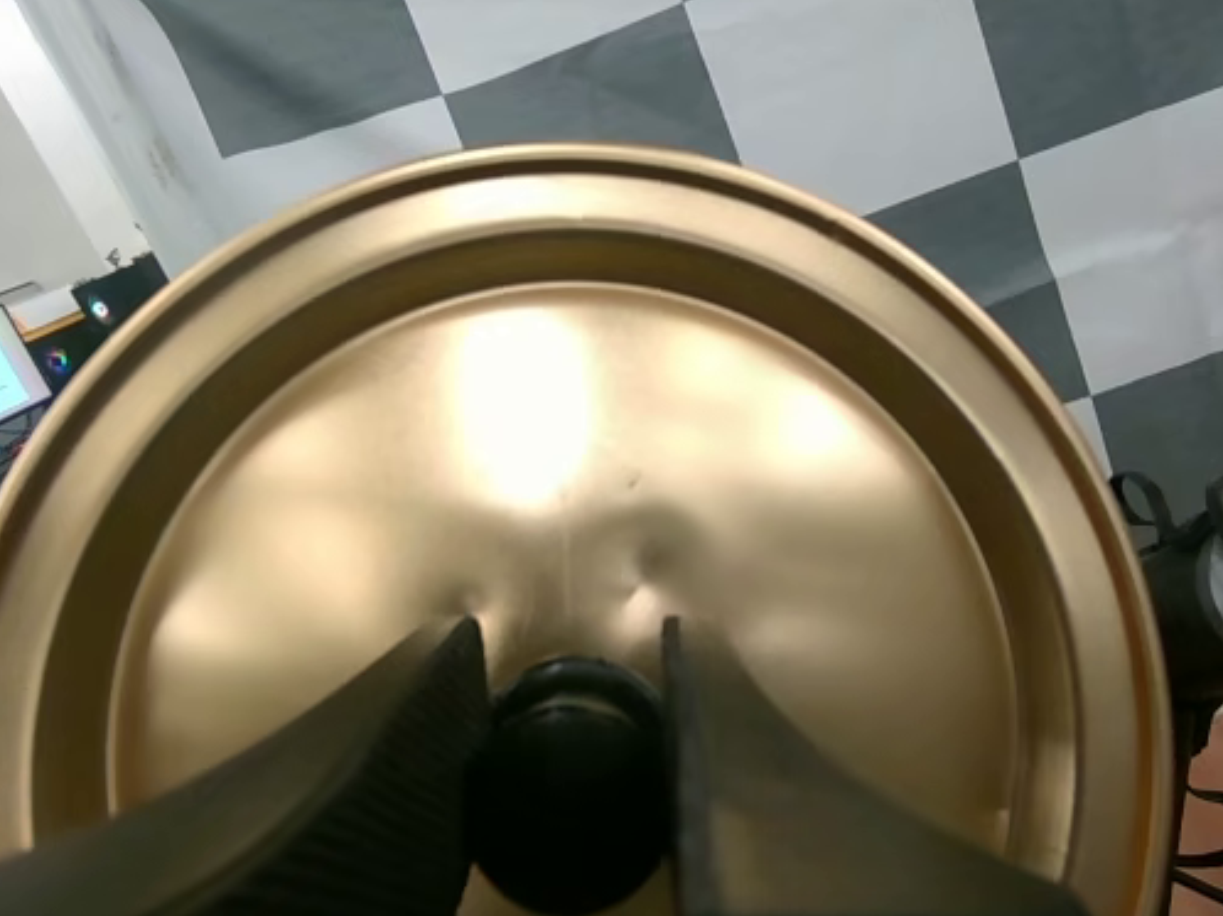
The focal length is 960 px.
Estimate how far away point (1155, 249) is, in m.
0.574
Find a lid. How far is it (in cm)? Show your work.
Pixel: (575, 396)
Endpoints: (6, 488), (1137, 579)
Span in the image = sqrt((1137 - 6)^2 + (579 - 488)^2) = 1135 px
Actual span ≈ 16.6 cm
Depth = focal length * actual span / span in the image = 960 * 16.6 / 1135 = 14.0 cm
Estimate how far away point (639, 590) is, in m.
0.143
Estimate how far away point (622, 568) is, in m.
0.143
